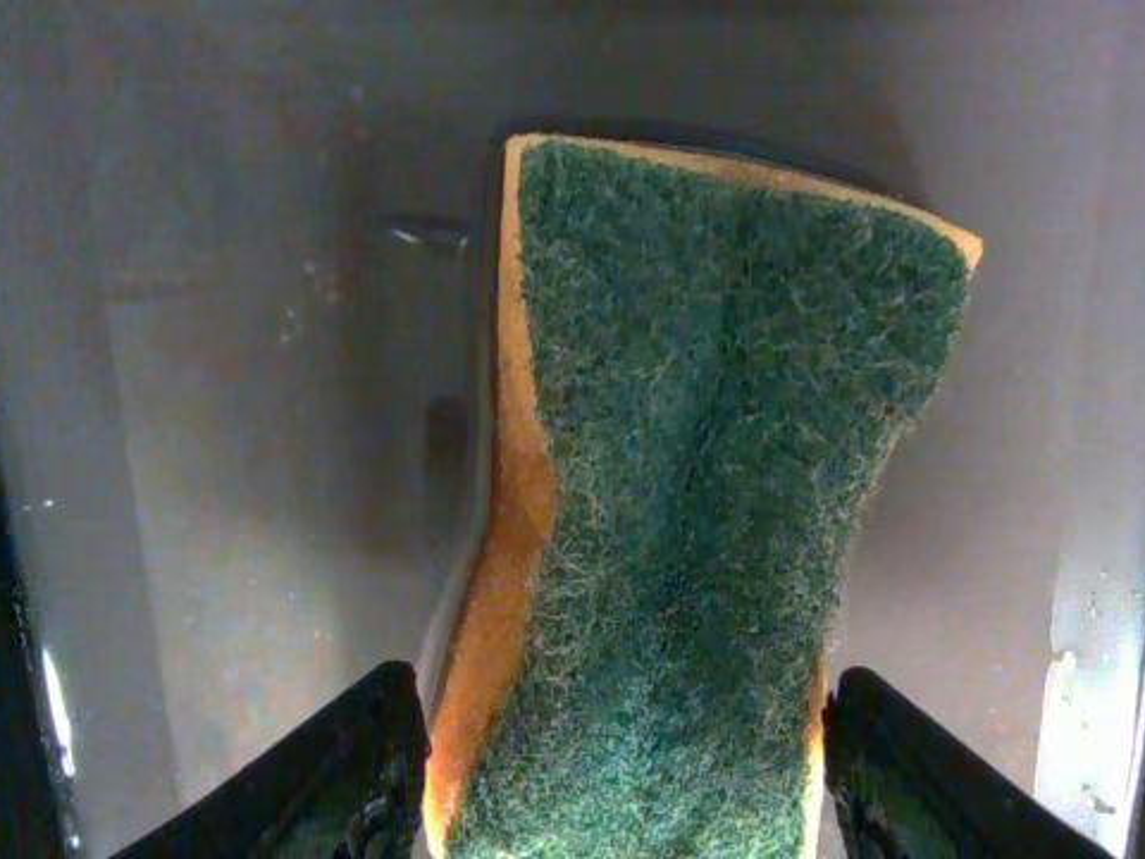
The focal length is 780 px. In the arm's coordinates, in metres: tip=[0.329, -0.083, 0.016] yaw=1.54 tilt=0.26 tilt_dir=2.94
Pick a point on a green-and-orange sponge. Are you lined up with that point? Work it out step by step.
Green-and-orange sponge: at (692, 480)
Where the gripper would land: (617, 704)
Gap right in the picture ~ 0.008 m
Gap up in the picture ~ 0.028 m
Picture right, in the arm's axes = (cos(yaw), sin(yaw)) = (cos(1.54), sin(1.54)) = (0.031, 1.000)
Picture up, in the arm's axes = (-sin(yaw), cos(yaw)) = (-1.000, 0.031)
Move = gap right * picture right + gap up * picture up = 0.008 * (0.031, 1.000) + 0.028 * (-1.000, 0.031) = (-0.028, 0.009) m
Goal = tip + move = (0.329, -0.083) + (-0.028, 0.009) = (0.301, -0.074) m
Length of the move = sqrt((-0.028)**2 + 0.009**2) = 0.029 m
Lined up (within 0.02 m)? 0.029 >= 0.02, so no
